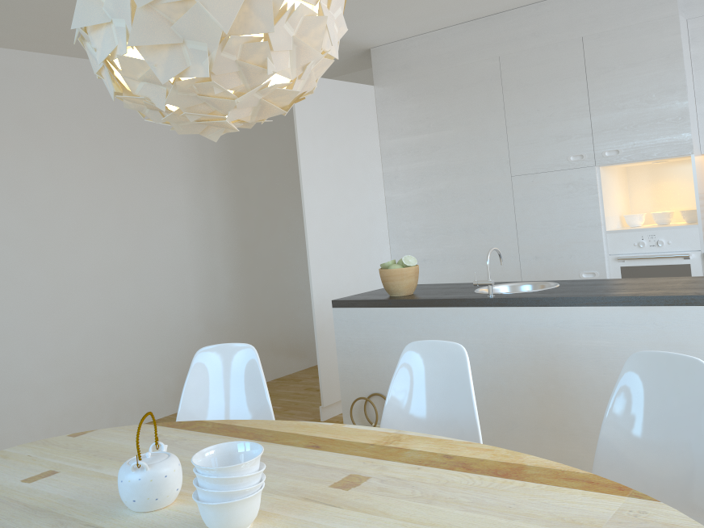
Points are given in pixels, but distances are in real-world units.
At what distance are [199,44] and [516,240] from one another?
387cm

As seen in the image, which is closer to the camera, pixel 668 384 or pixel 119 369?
pixel 668 384

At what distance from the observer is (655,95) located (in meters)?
4.30

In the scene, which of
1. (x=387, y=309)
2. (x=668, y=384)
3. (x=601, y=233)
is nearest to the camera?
(x=668, y=384)

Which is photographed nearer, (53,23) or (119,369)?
(53,23)

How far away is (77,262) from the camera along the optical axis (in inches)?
199

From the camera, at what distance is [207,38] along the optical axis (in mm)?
1413

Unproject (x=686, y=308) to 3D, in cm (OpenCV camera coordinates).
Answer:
(125, 16, 266)

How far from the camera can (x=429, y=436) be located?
2.05 meters

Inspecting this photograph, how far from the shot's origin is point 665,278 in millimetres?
3204

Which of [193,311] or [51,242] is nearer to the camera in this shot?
[51,242]

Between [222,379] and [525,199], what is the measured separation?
277cm

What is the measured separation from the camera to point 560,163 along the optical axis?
4730mm

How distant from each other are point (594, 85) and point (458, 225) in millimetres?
1394

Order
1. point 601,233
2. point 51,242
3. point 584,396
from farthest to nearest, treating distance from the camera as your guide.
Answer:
point 51,242 > point 601,233 > point 584,396

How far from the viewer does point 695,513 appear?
1.87 meters

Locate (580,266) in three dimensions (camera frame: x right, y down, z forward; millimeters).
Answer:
(1519, 18, 4735)

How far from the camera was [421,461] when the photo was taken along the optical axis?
1851mm

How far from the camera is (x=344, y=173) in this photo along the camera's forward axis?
5254 mm

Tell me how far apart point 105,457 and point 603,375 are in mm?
1880

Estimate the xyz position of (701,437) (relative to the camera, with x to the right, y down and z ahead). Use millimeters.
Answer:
(909, 448, 1872)

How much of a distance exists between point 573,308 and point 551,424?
0.51 m

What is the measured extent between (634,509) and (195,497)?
2.94 feet
